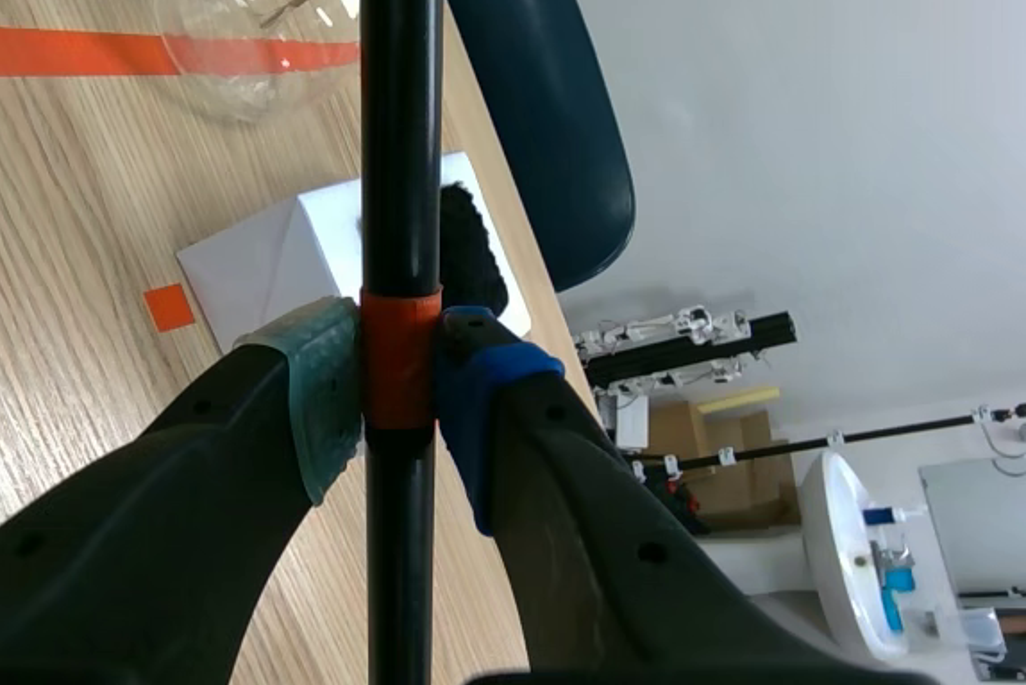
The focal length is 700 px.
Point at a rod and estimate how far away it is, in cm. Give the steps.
Pixel: (403, 154)
Opposite edges: (360, 314), (438, 314)
Apparent size = 438 - 360 = 78 px
True size ≈ 1.3 cm
Depth = focal length * true size / apparent size = 700 * 1.3 / 78 = 11.7 cm
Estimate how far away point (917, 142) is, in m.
1.438
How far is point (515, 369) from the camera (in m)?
0.098
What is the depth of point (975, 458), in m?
2.220
